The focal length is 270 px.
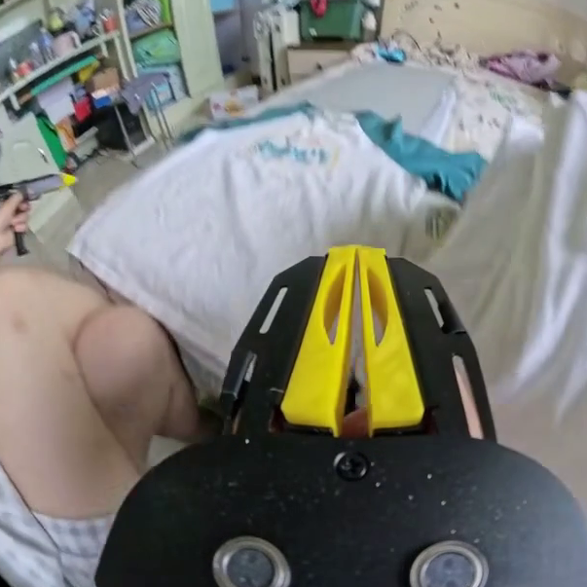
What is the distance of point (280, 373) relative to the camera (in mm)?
73

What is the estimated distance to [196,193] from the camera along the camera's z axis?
0.52 m

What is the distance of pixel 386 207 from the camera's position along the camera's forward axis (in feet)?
1.43

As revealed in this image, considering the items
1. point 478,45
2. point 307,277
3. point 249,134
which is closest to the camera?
point 307,277

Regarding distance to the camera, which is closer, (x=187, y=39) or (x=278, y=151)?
(x=278, y=151)

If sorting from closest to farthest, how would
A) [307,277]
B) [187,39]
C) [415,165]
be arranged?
[307,277]
[415,165]
[187,39]

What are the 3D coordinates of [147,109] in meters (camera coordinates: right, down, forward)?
(-1.263, -1.377, 1.766)

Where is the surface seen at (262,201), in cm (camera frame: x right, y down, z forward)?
(-6.0, -16.1, 47.7)

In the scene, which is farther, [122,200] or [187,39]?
[187,39]

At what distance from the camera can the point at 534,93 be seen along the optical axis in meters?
0.84

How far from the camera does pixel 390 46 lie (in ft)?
3.94

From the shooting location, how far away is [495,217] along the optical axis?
20.5cm

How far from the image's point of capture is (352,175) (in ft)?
1.63

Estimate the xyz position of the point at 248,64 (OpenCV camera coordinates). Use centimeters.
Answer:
(-63.3, -241.6, 234.4)

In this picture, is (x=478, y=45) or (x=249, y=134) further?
(x=478, y=45)

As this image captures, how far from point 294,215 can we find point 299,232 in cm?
4.1

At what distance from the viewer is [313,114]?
0.68 meters

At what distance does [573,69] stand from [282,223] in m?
2.33

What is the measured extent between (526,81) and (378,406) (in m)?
2.12

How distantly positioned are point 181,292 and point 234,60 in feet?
10.48

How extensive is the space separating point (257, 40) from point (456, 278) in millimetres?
2443

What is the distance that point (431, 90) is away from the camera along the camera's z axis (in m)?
0.81

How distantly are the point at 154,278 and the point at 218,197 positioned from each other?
0.19 m
